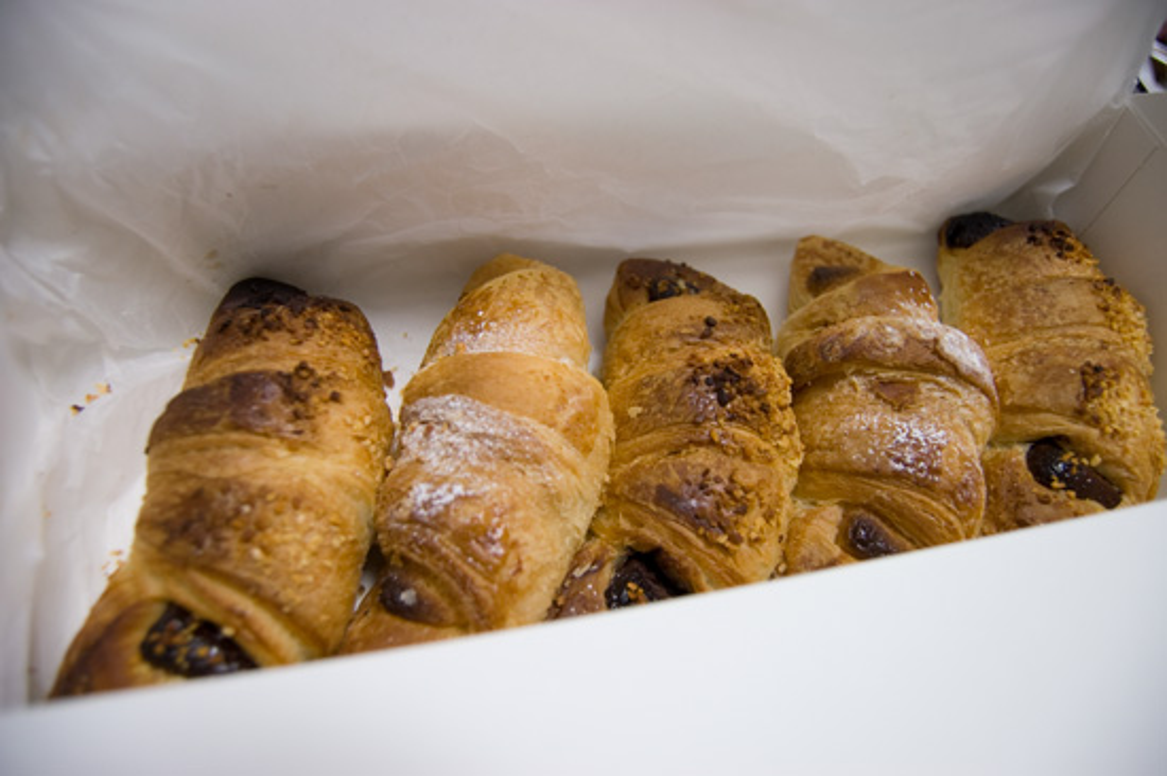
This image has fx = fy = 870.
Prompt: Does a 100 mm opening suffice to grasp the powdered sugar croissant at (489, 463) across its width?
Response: Yes.

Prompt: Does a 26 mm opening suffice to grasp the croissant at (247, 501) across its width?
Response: No.

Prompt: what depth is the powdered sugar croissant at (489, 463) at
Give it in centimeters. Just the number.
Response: 23.7

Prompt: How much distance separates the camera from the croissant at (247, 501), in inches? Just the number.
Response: 8.7

